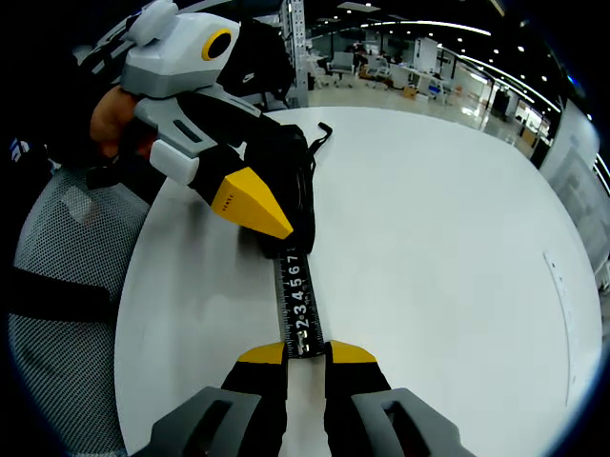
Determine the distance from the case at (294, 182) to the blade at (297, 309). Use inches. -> 3.4 inches.
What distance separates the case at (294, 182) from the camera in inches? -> 5.5 inches.
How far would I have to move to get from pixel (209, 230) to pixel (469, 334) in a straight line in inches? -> 10.3 inches.
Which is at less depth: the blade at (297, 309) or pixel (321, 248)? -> The blade at (297, 309).
